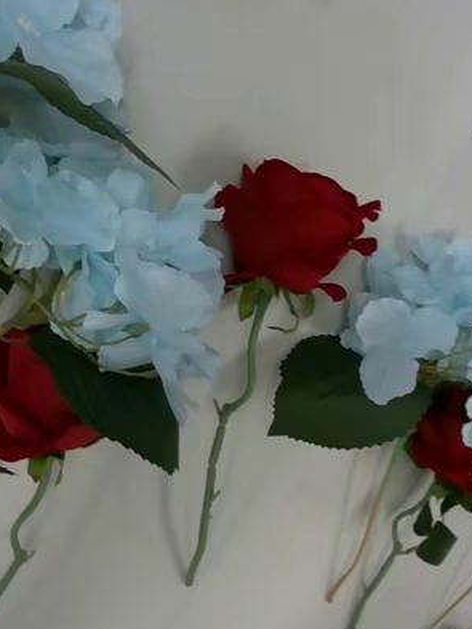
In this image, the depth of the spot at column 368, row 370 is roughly 14 inches.
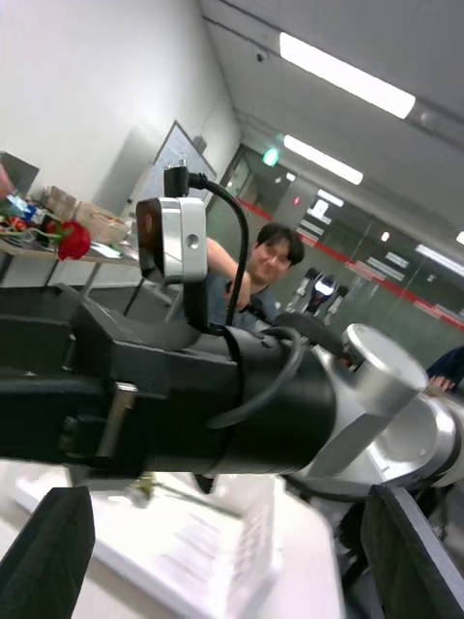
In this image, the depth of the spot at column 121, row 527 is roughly 22 inches.
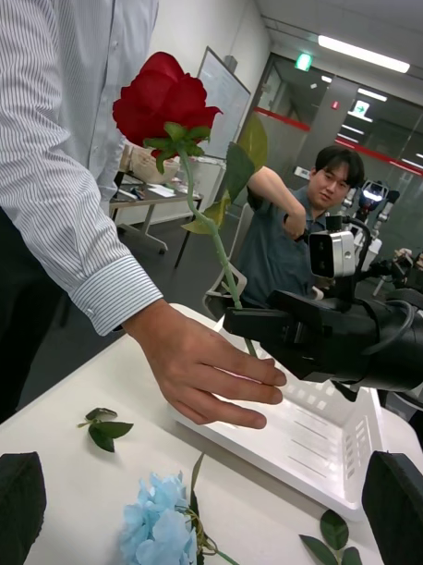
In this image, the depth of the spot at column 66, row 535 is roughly 16 inches.
